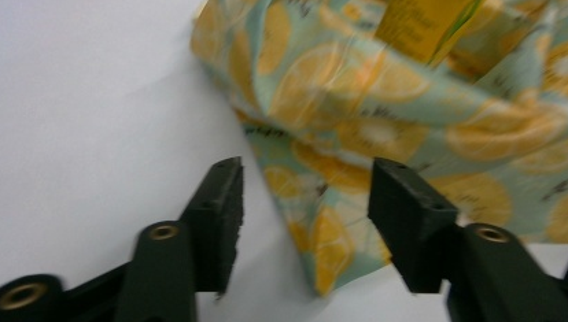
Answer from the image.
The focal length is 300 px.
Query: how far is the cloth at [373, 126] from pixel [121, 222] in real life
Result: 0.140 metres.
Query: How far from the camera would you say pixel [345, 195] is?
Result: 0.156 metres.
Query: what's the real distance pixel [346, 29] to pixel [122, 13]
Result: 0.206 metres.
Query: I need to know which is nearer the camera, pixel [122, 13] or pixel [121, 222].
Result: Pixel [121, 222].
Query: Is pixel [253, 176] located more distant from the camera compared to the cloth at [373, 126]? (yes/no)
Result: Yes.
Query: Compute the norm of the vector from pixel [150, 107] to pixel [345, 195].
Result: 0.140 metres.
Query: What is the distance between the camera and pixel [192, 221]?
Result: 0.074 metres.
